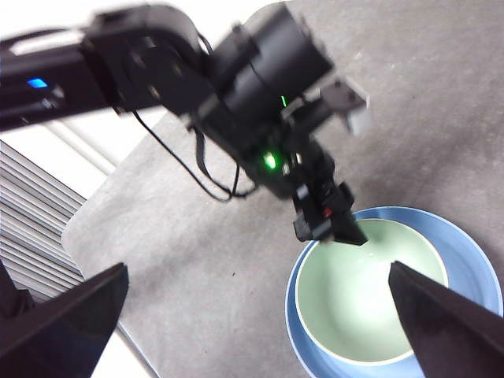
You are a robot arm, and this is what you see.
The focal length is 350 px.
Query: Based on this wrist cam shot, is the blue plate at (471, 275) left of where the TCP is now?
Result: no
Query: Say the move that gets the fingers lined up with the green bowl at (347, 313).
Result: Translate 92 millimetres right and 182 millimetres down.
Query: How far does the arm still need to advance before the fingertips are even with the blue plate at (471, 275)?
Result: The blue plate at (471, 275): 173 millimetres.
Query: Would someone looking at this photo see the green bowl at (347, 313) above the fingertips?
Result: No.
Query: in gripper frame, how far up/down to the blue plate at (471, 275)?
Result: Go 122 millimetres down.
